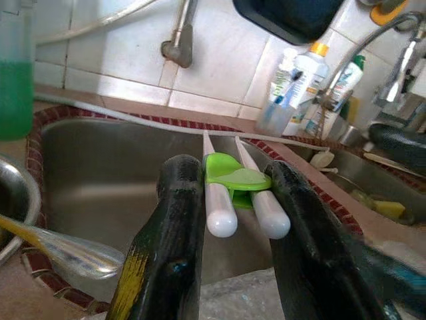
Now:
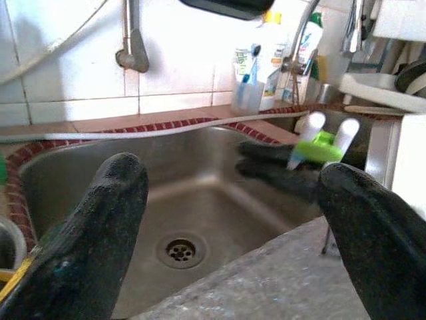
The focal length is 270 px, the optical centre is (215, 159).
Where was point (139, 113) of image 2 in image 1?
[167, 105]
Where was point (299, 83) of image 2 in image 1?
[326, 118]
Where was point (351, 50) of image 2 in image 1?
[389, 99]
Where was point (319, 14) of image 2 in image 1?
[363, 57]
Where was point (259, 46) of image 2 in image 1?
[300, 72]
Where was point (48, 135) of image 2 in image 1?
[77, 103]
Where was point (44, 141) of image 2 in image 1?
[72, 108]
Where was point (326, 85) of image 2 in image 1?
[351, 127]
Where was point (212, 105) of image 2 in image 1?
[238, 116]
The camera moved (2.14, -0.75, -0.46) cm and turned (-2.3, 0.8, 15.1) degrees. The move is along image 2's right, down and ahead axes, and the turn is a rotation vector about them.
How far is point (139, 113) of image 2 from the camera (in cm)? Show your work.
In image 1: (167, 105)
Lens distortion: small
With the camera's turn undone = (167, 105) rotated by (2.3, -0.8, -15.1) degrees = (149, 109)
Shift in x = 149 − 139 = 10 px
Pixels from centre = 149 − 215 = -66 px
Depth = (focal length × move right − pixels from centre × move ahead) ÷ shift = (270 × 2.14 − (-66) × (-0.46)) ÷ 10 = (577.8 − 30.36) ÷ 10 = 547.44 ÷ 10 = 54.7 cm
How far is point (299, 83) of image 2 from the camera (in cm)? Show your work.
In image 1: (326, 118)
Lens distortion: small
With the camera's turn undone = (326, 118) rotated by (2.3, -0.8, -15.1) degrees = (307, 80)
Shift in x = 307 − 299 = 8 px, too small to triangulate
Depth by eye ≈ 75.7 cm
